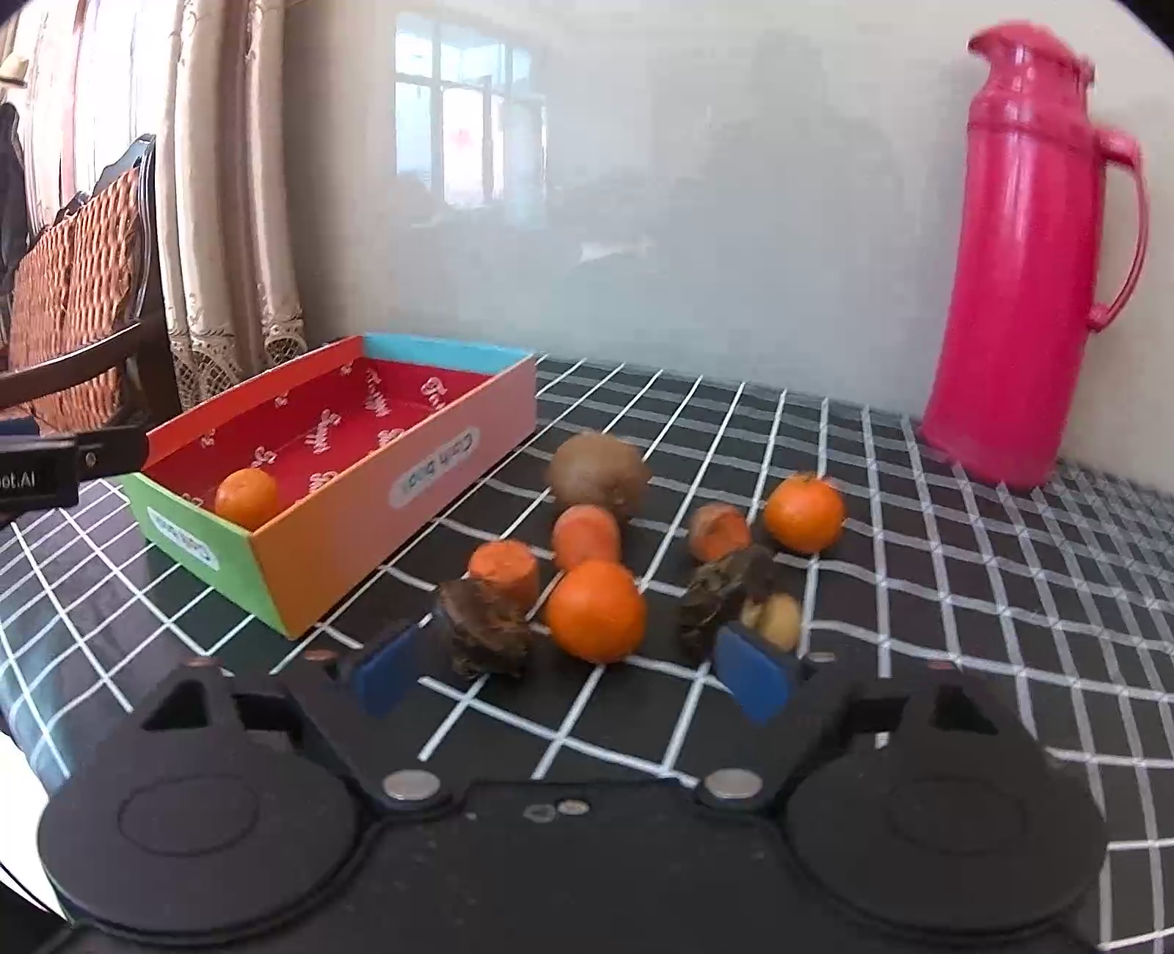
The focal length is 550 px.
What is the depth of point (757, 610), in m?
0.191
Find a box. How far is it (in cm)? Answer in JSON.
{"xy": [385, 419], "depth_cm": 39.9}
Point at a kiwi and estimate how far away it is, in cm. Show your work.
Location: (593, 468)
Opposite edges: (550, 463), (646, 485)
Apparent size = sqrt((646 - 550)^2 + (485 - 463)^2) = 98 px
Physical size: about 5.1 cm
Distance = focal length * physical size / apparent size = 550 * 5.1 / 98 = 28.6 cm
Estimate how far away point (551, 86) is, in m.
0.437
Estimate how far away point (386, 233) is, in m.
0.593
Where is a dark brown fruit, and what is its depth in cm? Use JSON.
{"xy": [486, 634], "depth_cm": 18.5}
